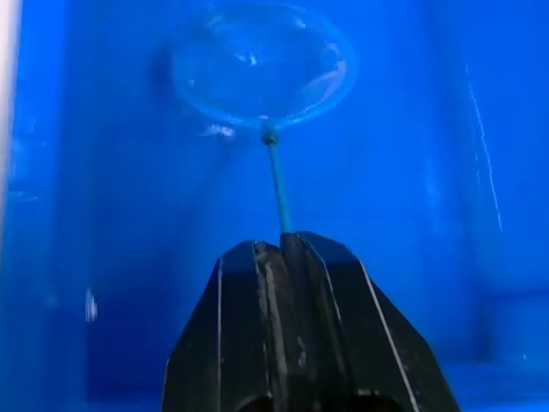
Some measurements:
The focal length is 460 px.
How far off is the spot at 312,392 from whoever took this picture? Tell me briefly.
Approximately 6.1 centimetres.
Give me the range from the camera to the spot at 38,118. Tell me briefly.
12.0 centimetres, roughly.
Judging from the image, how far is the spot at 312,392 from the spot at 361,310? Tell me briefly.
Close to 1.3 centimetres.
